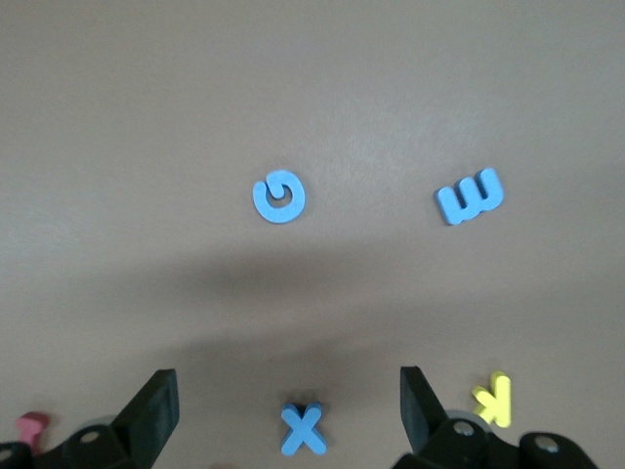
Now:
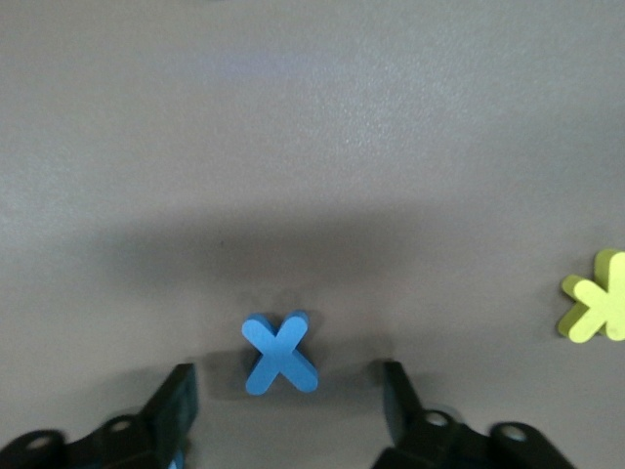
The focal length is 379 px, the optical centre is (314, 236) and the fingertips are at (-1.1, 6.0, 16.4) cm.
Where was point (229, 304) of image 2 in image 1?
[272, 397]
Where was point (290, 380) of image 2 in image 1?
[309, 446]
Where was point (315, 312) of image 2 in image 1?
[325, 403]
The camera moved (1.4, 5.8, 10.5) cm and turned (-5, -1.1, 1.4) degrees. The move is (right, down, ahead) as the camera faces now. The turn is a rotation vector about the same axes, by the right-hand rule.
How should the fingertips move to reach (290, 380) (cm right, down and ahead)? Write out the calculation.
Same point in image 1: (309, 446)
Lens distortion: small
Corrected for the turn = (309, 446) rotated by (5, 1.1, -1.4) degrees = (321, 405)
Parallax in x = 321 − 290 = 31 px
Pixels from centre = 321 − 314 = 7 px
Depth = (focal length × move right − pixels from centre × move ahead) / parallax = (379 × 1.4 − 7 × 10.5) / 31 = (530.6 − 73.5) / 31 = 457.1 / 31 = 14.7 cm
Right of the camera = (x − centre x) × depth / focal length = (290 − 314) × 14.7 / 379 = -0.9 cm
Down from the camera = (y − centre y) × depth / focal length = (380 − 236) × 14.7 / 379 = 5.6 cm
Offset = (right, down, depth) − fingertips = (-0.9, 5.6, 14.7) − (-1.1, 6.0, 16.4) = (0.2, -0.4, -1.7) cm
Between the fingers? yes
